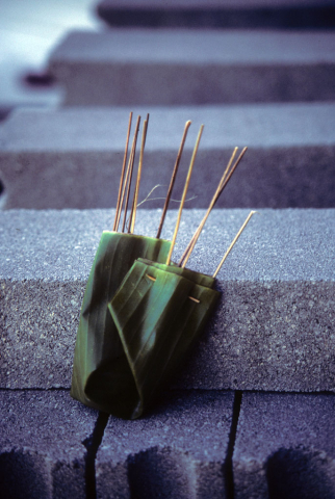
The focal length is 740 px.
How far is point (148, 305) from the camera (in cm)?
58.3
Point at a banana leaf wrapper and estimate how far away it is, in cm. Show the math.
Location: (100, 326)
Endpoints: (94, 405), (123, 235)
Apparent size = sqrt((123 - 94)^2 + (405 - 235)^2) = 172 px
Physical size ≈ 13.9 cm
Distance = focal length * physical size / apparent size = 740 * 13.9 / 172 = 59.8 cm
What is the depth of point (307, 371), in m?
0.63
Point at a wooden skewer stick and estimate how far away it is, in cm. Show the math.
Location: (184, 193)
Endpoints: (166, 264), (202, 125)
Apparent size = sqrt((202 - 166)^2 + (264 - 125)^2) = 144 px
Physical size ≈ 10.9 cm
Distance = focal length * physical size / apparent size = 740 * 10.9 / 144 = 56.0 cm
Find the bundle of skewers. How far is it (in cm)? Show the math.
Location: (142, 298)
Endpoints: (112, 413), (187, 122)
Apparent size = sqrt((187 - 112)^2 + (413 - 122)^2) = 301 px
Physical size ≈ 24.0 cm
Distance = focal length * physical size / apparent size = 740 * 24.0 / 301 = 59.0 cm
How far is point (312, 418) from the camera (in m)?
0.60
